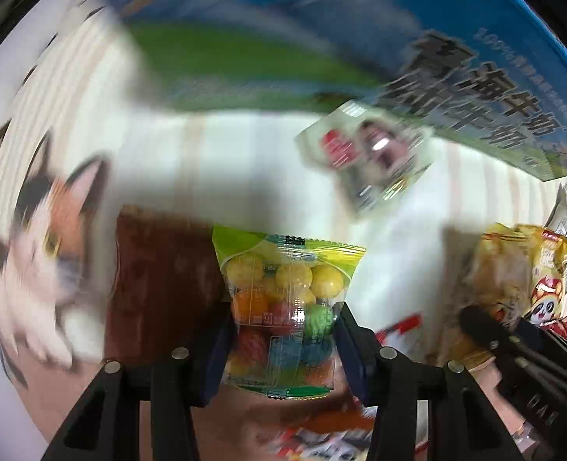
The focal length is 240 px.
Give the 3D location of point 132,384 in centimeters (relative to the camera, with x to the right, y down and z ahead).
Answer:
(-4.9, 4.9, 5.5)

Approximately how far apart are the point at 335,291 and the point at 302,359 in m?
0.03

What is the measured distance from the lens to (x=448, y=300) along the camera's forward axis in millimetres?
136

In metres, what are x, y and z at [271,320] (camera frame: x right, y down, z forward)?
(-0.005, 0.034, 0.086)

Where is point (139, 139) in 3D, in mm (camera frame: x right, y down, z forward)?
(-93, -60, 127)

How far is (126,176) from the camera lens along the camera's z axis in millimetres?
125

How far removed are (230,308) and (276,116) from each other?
112mm

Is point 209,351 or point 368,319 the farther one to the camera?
point 368,319

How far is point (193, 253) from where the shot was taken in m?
0.11

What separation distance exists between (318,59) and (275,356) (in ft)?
0.39

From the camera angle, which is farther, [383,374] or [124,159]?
[124,159]

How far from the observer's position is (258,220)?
0.431 feet

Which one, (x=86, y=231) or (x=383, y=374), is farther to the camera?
(x=86, y=231)

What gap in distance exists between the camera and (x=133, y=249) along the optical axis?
10.3 cm

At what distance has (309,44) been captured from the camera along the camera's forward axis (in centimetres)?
6.9

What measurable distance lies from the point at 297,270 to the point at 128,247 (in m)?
0.09

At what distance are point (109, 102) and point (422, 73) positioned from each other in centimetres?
19.8

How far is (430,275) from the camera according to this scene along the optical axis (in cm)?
13.6

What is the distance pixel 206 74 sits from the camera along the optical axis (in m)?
0.09

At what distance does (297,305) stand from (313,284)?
0.033 ft

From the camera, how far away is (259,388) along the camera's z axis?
0.08m
